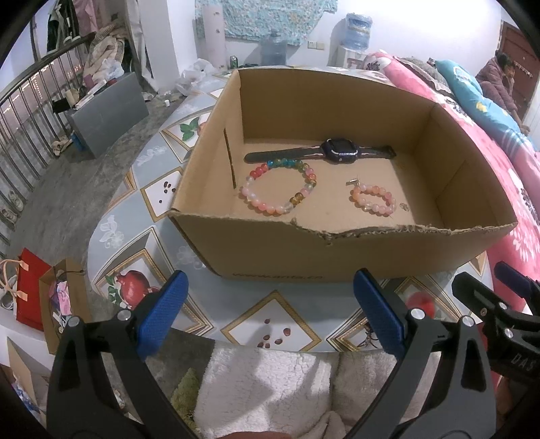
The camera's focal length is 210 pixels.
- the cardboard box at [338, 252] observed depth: 4 inches
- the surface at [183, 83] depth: 53 inches
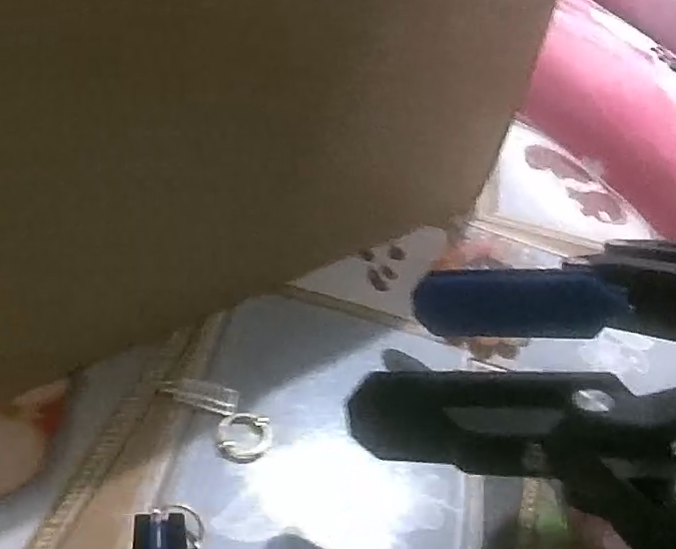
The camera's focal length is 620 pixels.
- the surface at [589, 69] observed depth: 16 inches
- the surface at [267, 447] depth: 6 inches
